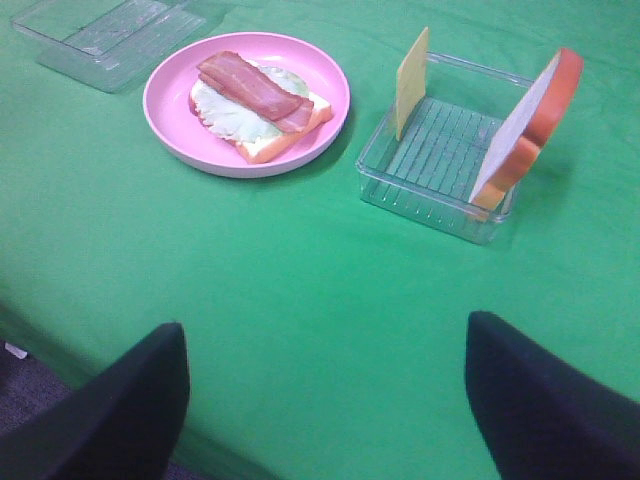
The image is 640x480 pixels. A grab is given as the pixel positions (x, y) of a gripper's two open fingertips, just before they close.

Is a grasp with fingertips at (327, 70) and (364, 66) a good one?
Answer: No

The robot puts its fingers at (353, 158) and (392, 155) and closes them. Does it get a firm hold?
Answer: Yes

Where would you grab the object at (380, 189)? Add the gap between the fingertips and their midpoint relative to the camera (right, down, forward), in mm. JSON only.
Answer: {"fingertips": [[349, 159], [391, 155]], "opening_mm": 41, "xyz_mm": [48, -61, 475]}

